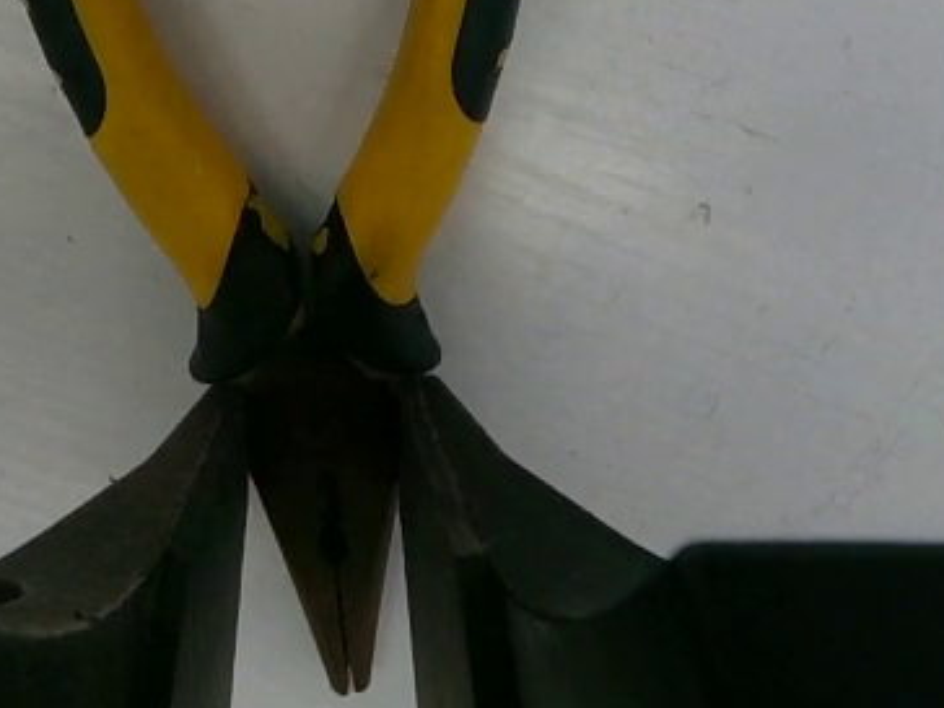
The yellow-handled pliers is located 2 cm from the end effector's fingertips.
